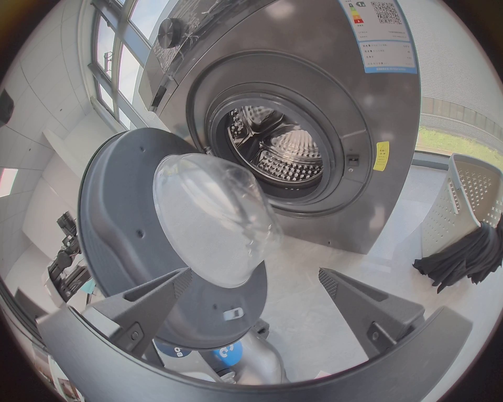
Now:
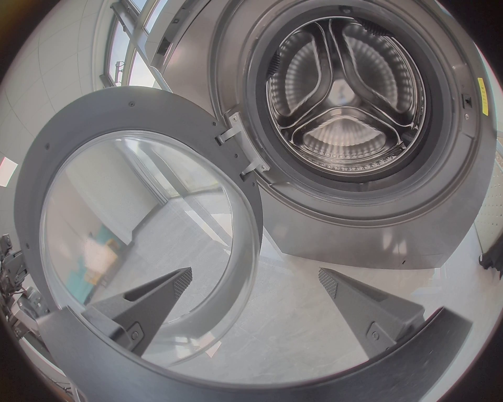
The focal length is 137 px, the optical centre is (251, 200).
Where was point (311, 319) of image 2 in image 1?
[267, 268]
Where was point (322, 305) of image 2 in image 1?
[274, 260]
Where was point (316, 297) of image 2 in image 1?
[272, 254]
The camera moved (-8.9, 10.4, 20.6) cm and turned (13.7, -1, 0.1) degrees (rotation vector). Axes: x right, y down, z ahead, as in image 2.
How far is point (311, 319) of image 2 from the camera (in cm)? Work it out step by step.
Match in image 1: (267, 268)
Lens distortion: too large to triangulate
Depth: about 29.4 cm
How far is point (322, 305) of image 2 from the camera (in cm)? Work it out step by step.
Match in image 1: (274, 260)
Lens distortion: too large to triangulate
Depth: about 30.8 cm
